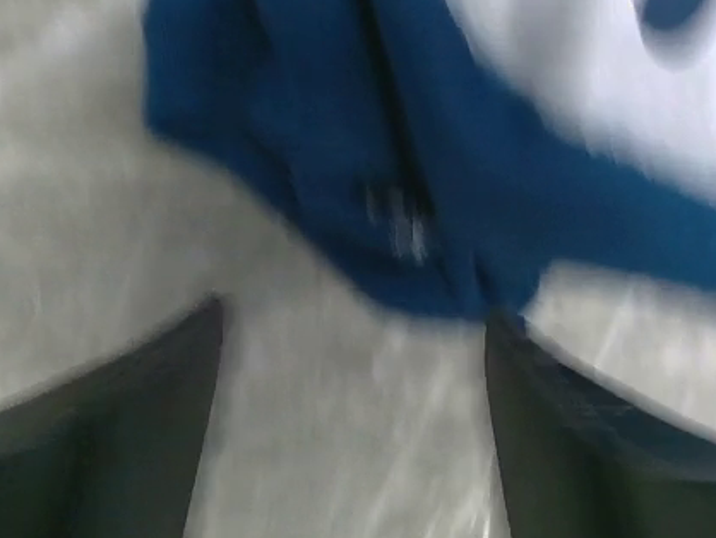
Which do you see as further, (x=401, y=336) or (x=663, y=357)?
(x=663, y=357)

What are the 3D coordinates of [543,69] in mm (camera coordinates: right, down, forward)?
(36, -39, 129)

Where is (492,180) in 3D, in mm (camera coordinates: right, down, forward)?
(29, -19, 141)

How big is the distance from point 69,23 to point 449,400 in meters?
0.170

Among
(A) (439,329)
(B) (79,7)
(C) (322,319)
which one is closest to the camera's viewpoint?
(B) (79,7)

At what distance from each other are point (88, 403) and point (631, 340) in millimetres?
245

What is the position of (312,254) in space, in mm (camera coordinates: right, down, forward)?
(-13, -4, 199)

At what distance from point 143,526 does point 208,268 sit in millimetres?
97

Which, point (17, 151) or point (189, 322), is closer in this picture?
point (189, 322)

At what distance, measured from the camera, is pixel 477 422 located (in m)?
0.253

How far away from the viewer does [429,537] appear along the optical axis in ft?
0.857

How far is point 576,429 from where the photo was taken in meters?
0.080

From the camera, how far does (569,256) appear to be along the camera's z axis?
15.7 cm

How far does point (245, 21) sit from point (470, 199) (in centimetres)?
6.6

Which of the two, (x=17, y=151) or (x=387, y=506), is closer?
(x=17, y=151)

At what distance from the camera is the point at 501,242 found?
16.7cm

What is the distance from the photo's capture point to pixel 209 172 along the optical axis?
0.177 meters

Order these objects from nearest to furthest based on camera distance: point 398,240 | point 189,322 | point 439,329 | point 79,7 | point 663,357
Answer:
point 189,322 → point 79,7 → point 398,240 → point 439,329 → point 663,357

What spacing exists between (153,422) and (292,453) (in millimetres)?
126

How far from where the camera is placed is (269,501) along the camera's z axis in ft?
0.724

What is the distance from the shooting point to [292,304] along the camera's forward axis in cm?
20.1

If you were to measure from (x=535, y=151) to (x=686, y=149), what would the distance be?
3.6 cm

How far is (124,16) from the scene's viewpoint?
15.6 centimetres
